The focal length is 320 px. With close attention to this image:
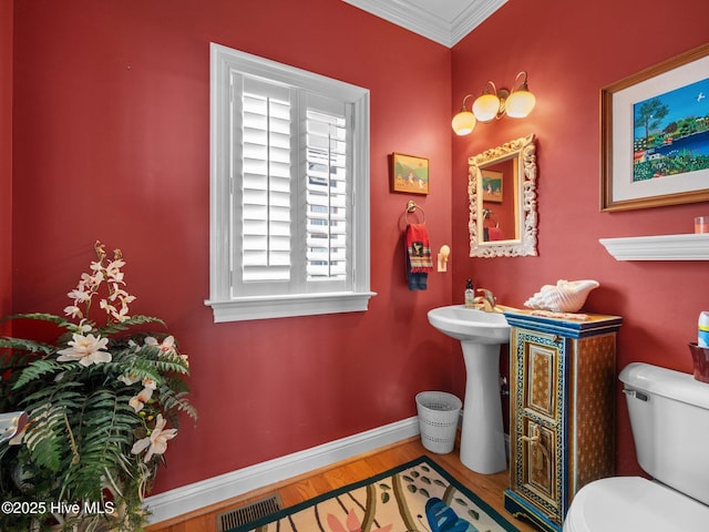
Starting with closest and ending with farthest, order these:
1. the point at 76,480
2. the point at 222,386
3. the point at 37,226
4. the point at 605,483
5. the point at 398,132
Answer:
the point at 76,480 < the point at 605,483 < the point at 37,226 < the point at 222,386 < the point at 398,132

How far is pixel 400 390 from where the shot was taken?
213cm

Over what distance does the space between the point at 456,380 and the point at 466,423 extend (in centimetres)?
41

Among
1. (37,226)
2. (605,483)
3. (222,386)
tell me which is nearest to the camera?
(605,483)

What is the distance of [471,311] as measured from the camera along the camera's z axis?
1973mm

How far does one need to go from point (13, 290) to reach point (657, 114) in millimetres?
2702

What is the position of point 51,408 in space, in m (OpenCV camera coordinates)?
(-0.87, 0.41, 0.91)

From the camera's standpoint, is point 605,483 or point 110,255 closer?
point 605,483

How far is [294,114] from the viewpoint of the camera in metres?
1.76

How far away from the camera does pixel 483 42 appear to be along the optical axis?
2.06m

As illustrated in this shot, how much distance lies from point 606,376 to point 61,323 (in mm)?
2153

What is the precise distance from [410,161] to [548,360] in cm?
141

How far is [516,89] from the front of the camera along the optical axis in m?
1.86

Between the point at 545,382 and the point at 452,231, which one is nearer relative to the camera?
the point at 545,382

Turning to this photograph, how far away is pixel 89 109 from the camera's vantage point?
4.43 feet

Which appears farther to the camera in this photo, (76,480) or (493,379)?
(493,379)

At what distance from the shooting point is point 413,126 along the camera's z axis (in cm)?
215

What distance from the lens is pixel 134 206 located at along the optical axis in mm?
1427

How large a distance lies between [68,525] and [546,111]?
2.58 meters

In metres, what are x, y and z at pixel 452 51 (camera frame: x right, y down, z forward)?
(0.71, -1.55, 2.30)

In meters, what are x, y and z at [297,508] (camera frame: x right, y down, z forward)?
(-0.28, 1.20, 1.57)

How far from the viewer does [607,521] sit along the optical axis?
93cm

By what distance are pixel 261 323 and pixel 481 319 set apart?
51.0 inches
